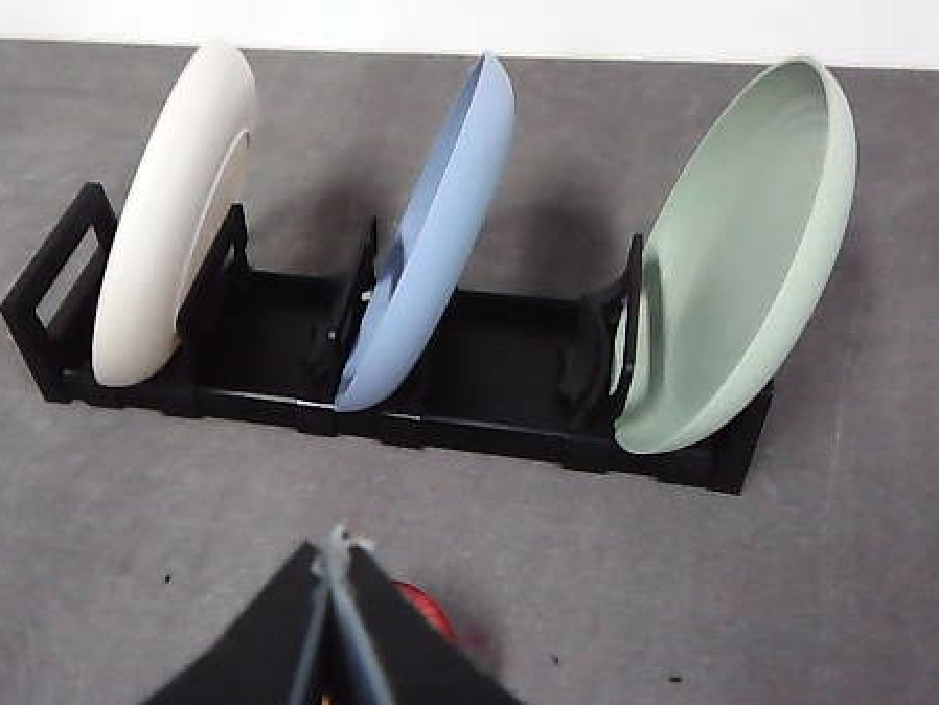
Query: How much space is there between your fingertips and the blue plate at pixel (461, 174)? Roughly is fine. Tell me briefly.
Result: Approximately 297 millimeters.
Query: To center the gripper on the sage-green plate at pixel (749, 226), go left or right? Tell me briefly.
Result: Easy: right.
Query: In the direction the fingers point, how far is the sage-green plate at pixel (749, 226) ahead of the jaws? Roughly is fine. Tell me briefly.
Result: 360 millimeters along the approach axis.
